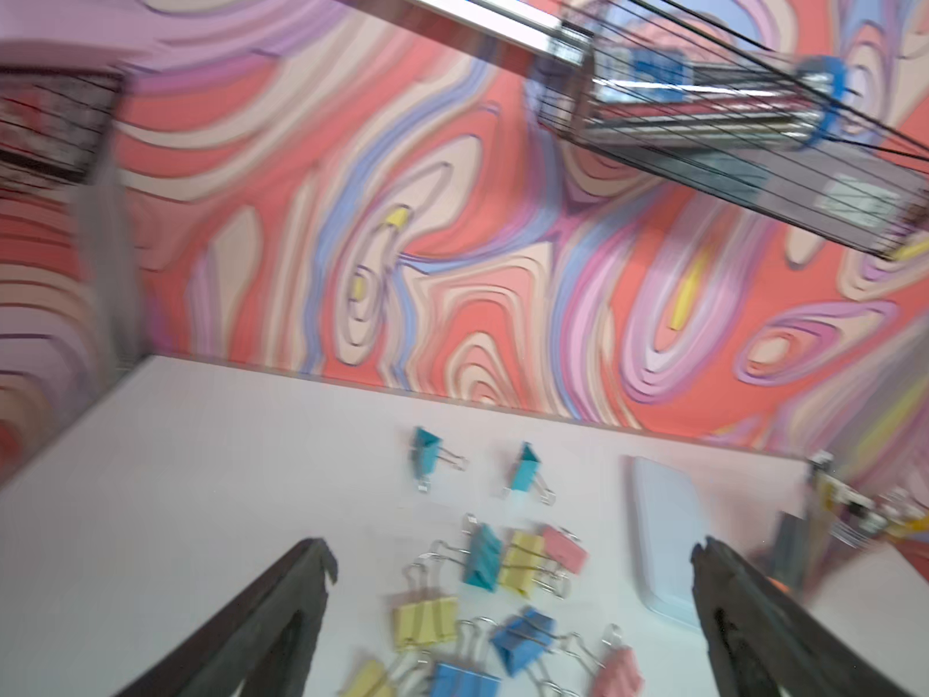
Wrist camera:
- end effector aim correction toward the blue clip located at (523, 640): 1 cm right; 28 cm down
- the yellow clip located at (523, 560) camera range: 39 cm
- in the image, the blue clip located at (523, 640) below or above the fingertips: Below
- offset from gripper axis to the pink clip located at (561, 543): 6 cm right; 28 cm down
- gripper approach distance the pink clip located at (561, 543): 22 cm
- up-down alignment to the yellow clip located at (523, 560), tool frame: 27 cm down
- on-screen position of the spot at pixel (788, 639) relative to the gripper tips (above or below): Below
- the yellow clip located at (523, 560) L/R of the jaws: Right
